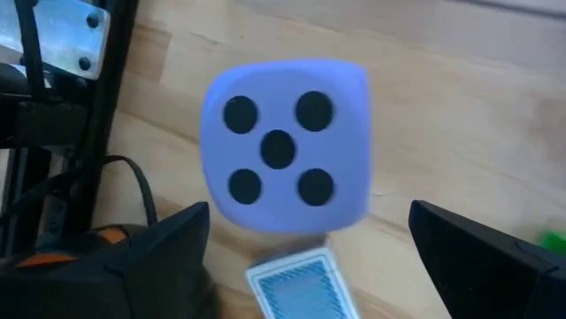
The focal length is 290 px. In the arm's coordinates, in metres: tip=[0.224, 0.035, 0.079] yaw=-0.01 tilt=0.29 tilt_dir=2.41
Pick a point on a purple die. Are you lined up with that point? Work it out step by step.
Purple die: at (285, 146)
Going straight down, the gripper lands at: (317, 199)
Error right in the image ≈ -0.014 m
Error up in the image ≈ 0.023 m
Image right, in the arm's axes = (cos(yaw), sin(yaw)) = (cos(-0.01), sin(-0.01)) = (1.000, -0.010)
Image up, in the arm's axes = (-sin(yaw), cos(yaw)) = (0.010, 1.000)
Move = error right × image right + error up × image up = -0.014 × (1.000, -0.010) + 0.023 × (0.010, 1.000) = (-0.014, 0.023) m
Goal = tip + move = (0.224, 0.035) + (-0.014, 0.023) = (0.210, 0.058) m
Distance to move = √((-0.014)² + 0.023²) = 0.027 m
Lined up (within 0.02 m)? 0.027 ≥ 0.02, so no
